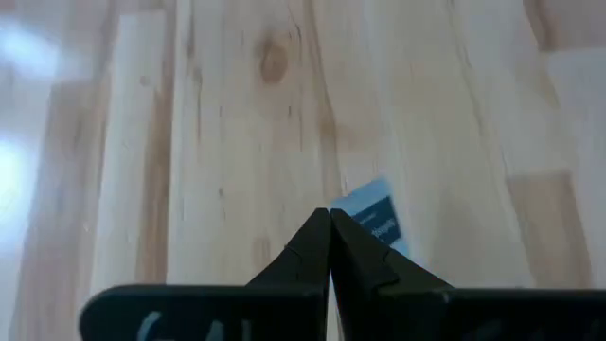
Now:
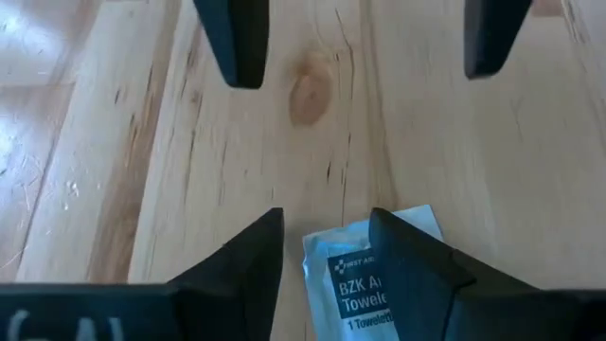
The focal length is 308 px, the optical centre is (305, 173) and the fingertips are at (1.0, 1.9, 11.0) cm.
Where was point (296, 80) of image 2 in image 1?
[263, 54]
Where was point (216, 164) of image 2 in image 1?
[216, 118]
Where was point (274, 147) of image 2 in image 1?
[253, 100]
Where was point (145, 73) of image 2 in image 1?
[159, 62]
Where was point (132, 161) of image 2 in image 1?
[160, 124]
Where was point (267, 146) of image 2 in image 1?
[248, 100]
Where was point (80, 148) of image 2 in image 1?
[124, 118]
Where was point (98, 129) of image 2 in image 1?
[134, 104]
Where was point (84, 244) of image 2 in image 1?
[137, 184]
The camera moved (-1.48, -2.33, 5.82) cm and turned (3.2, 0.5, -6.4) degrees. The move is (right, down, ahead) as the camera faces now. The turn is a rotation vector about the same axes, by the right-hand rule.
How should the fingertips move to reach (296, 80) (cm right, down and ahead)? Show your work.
Same point in image 1: (263, 54)
Lens distortion: small
With the camera's turn undone = (263, 54) rotated by (-3.2, -0.5, 6.4) degrees = (273, 69)
Parallax in x = 273 - 296 = -23 px
Pixels from centre = 273 - 305 = -32 px
Depth = (focal length * move right - pixels from centre * move ahead) / parallax = (308 * (-1.48) - (-32) * 5.82) / (-23) = (-455.84 - (-186.24)) / (-23) = -269.6 / (-23) = 11.7 cm
Right of the camera = (x - centre x) * depth / focal length = (296 - 305) * 11.7 / 308 = -0.3 cm
Down from the camera = (y - centre y) * depth / focal length = (80 - 173) * 11.7 / 308 = -3.5 cm
From the fingertips = (right, down, depth) - fingertips = (-0.3, -3.5, 11.7) - (1.0, 1.9, 11.0) = (-1.3, -5.4, 0.7) cm
Between the fingers? no
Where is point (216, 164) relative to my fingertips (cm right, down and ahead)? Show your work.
Same point in image 1: (216, 118)
Lens distortion: small
With the camera's turn undone = (216, 118) rotated by (-3.2, -0.5, 6.4) degrees = (220, 126)
Parallax in y = 126 - 164 = -38 px
Pixels from centre = 126 - 173 = -47 px
Depth = (focal length * move down - pixels from centre * move ahead) / parallax = (308 * (-2.33) - (-47) * 5.82) / (-38) = (-717.64 - (-273.54)) / (-38) = -444.1 / (-38) = 11.7 cm
Right of the camera = (x - centre x) * depth / focal length = (216 - 305) * 11.7 / 308 = -3.4 cm
Down from the camera = (y - centre y) * depth / focal length = (164 - 173) * 11.7 / 308 = -0.3 cm
From the fingertips = (right, down, depth) - fingertips = (-3.4, -0.3, 11.7) - (1.0, 1.9, 11.0) = (-4.4, -2.2, 0.7) cm
Between the fingers? no
